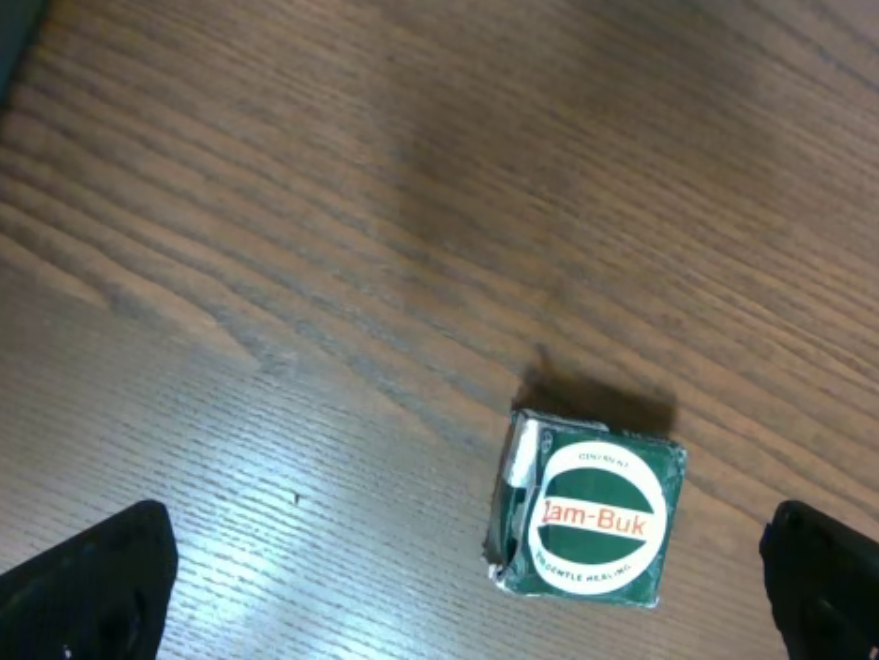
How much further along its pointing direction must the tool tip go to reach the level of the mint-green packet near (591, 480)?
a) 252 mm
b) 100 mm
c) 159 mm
b) 100 mm
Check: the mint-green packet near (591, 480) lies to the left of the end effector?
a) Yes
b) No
b) No
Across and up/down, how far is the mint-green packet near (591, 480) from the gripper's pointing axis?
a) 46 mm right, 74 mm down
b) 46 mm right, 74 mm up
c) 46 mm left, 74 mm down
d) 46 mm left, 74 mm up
a) 46 mm right, 74 mm down
